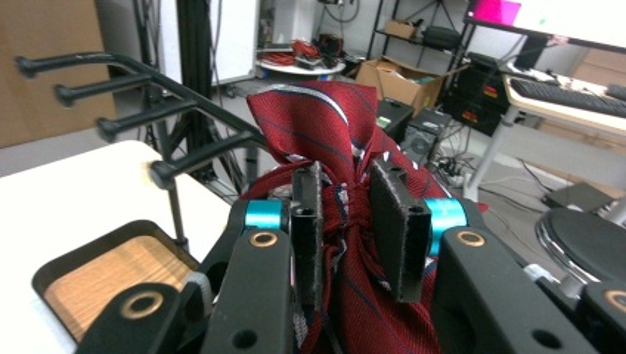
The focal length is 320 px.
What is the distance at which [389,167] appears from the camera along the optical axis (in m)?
0.102

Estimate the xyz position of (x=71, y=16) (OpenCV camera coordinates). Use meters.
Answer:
(-1.031, -0.683, 1.362)

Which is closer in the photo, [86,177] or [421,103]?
[86,177]

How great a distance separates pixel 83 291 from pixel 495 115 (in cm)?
262.8

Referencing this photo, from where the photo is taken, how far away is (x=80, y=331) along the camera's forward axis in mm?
238

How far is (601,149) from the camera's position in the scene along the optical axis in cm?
134.9

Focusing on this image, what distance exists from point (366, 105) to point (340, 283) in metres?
0.070

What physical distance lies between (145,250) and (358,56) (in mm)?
3032

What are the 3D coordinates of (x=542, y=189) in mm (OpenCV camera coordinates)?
(1365, 78, 1891)

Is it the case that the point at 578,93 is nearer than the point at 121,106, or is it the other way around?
the point at 578,93

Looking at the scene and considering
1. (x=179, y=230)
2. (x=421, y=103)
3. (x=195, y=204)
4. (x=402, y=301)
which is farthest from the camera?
(x=421, y=103)

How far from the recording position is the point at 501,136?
1428mm

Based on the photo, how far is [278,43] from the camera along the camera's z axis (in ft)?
9.127

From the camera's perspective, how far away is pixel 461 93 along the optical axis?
2435 millimetres

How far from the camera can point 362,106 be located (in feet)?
0.418

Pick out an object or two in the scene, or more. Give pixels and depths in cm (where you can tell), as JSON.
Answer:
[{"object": "dark red striped tie", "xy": [318, 124]}, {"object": "wooden tray", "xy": [95, 282], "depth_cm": 27.3}]

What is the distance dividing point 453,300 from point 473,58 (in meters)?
2.698

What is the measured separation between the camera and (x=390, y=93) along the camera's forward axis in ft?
7.629
